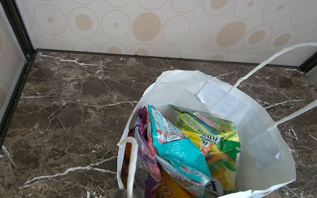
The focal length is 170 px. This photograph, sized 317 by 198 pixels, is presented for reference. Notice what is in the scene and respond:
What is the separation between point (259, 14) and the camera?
68.2 centimetres

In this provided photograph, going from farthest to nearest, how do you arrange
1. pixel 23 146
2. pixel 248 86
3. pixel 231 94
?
pixel 248 86 → pixel 23 146 → pixel 231 94

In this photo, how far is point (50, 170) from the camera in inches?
14.58

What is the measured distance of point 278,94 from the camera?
0.74m

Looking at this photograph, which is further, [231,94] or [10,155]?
[10,155]

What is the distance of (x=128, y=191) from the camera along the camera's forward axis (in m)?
0.09

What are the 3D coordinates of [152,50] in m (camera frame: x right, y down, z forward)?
(-0.033, -0.187, 0.709)

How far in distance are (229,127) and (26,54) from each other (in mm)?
697

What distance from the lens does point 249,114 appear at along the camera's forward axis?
287mm

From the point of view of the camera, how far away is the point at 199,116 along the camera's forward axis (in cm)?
30.7

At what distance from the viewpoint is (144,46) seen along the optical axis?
2.254ft

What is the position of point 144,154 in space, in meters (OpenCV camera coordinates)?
(-0.021, 0.070, 0.228)

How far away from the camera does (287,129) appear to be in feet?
2.12

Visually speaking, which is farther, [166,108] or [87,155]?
[87,155]

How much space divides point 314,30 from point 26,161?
1.08 meters

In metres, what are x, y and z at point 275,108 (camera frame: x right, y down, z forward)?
(0.405, 0.034, 0.691)

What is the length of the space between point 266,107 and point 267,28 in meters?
0.28

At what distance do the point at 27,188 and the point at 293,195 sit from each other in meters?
0.66

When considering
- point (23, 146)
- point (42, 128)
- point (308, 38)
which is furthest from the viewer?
point (308, 38)

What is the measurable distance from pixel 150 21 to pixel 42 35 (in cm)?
39.8

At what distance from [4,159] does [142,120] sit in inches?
14.72

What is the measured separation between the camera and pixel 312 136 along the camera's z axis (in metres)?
0.66
